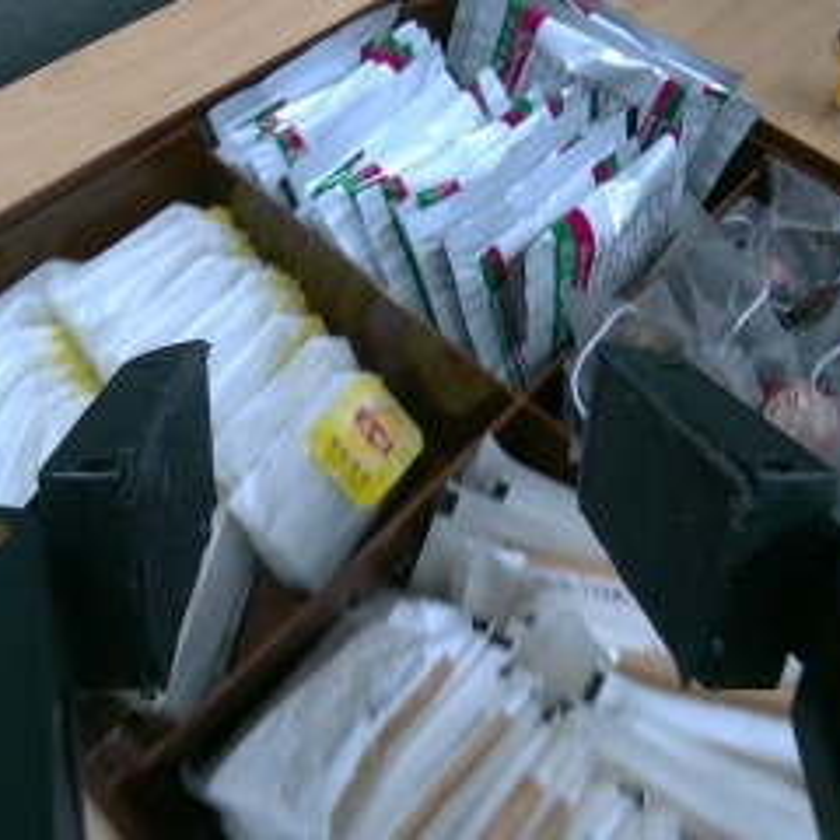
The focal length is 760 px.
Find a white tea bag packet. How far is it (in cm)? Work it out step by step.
Pixel: (313, 491)
Edges: (282, 438), (372, 516)
Apparent size = sqrt((372 - 282)**2 + (516 - 438)**2) = 119 px
True size ~ 3.3 cm
Depth = focal length * true size / apparent size = 760 * 3.3 / 119 = 21.1 cm
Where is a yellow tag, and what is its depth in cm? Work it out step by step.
Pixel: (365, 432)
Edges: (330, 407), (397, 474)
Apparent size = sqrt((397 - 330)**2 + (474 - 407)**2) = 95 px
True size ~ 2.7 cm
Depth = focal length * true size / apparent size = 760 * 2.7 / 95 = 21.6 cm
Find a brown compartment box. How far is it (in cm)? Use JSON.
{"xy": [75, 218], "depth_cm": 21.2}
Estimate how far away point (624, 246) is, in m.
0.210
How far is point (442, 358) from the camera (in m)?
0.203
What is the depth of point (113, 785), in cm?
14.0
